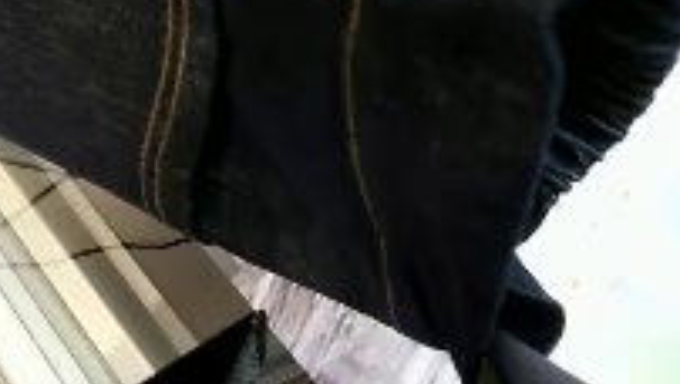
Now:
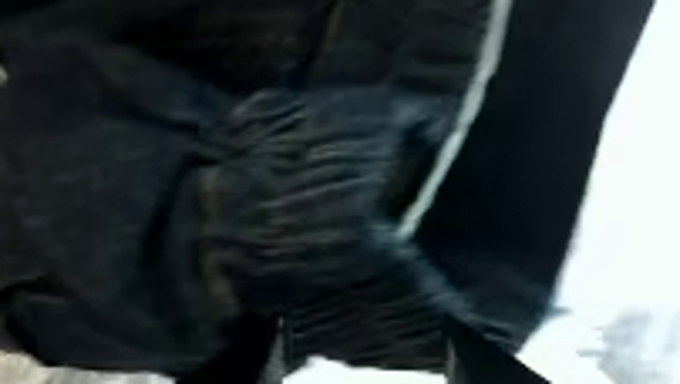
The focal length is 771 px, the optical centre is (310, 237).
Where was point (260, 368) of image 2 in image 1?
on the gripper
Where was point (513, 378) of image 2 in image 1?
on the gripper
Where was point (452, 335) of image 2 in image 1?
moved
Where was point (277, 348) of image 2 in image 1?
on the gripper
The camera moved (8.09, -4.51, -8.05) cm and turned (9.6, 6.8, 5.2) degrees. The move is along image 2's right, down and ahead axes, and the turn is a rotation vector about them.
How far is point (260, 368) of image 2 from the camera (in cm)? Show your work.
In image 1: it moves with the camera, so can't triangulate
Estimated depth: about 13.9 cm
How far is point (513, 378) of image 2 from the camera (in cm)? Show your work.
In image 1: it moves with the camera, so can't triangulate
Estimated depth: about 13.6 cm
